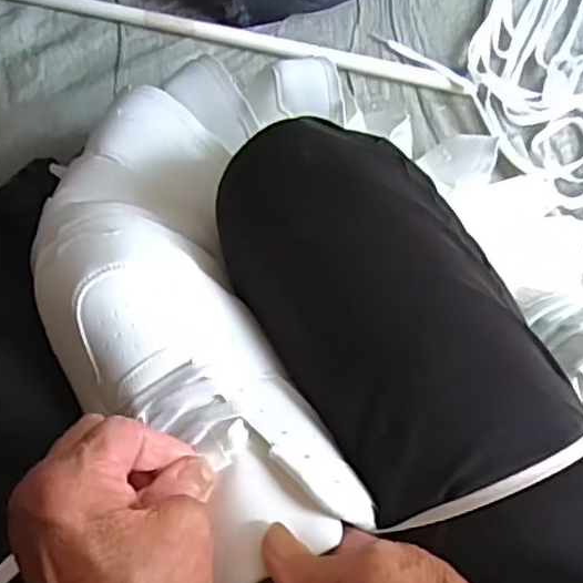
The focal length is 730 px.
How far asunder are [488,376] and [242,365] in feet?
0.391

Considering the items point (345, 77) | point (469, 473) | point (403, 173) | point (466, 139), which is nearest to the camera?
point (469, 473)

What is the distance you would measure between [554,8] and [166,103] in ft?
1.639

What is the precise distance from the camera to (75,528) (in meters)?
0.249

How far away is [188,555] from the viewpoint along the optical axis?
259mm

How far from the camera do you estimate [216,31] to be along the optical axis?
80.4 cm

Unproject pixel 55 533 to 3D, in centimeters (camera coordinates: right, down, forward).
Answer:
(-8.3, 8.6, 25.0)

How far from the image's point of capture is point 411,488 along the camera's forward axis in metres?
0.322

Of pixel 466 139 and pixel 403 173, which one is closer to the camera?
pixel 403 173

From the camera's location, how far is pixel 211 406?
1.115 feet

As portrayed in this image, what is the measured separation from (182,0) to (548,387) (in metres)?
0.635

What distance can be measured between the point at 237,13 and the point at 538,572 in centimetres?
65.1

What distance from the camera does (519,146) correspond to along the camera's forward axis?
2.604 feet

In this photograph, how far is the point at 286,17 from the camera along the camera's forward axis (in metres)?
0.807

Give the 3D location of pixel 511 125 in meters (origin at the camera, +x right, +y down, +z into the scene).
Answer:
(0.234, -0.176, 0.795)

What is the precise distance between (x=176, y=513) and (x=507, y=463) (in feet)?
0.489

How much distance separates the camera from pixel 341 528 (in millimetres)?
323

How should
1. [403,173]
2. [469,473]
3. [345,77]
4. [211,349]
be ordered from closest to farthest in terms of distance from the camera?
[469,473], [211,349], [403,173], [345,77]

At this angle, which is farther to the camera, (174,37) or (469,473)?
(174,37)

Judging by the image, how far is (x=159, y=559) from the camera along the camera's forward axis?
0.821ft

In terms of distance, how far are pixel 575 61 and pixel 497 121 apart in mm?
112

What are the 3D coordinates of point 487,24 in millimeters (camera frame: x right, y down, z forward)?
(214, -291, 822)
